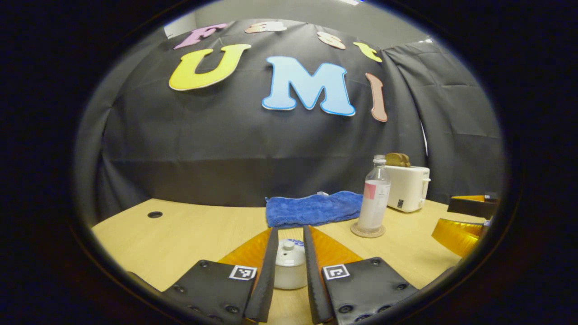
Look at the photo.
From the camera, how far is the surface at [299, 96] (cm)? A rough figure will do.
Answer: Maybe 48 cm.
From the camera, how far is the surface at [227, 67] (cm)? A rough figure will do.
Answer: Maybe 39 cm.
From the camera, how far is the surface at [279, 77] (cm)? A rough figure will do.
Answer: Maybe 46 cm.
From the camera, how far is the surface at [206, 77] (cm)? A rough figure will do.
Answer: Maybe 37 cm.
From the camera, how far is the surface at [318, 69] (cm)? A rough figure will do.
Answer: Maybe 49 cm.
